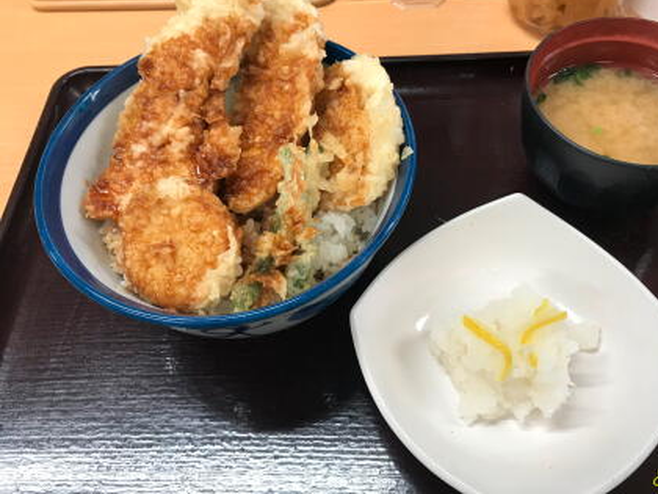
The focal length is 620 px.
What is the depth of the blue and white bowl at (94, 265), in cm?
27.6
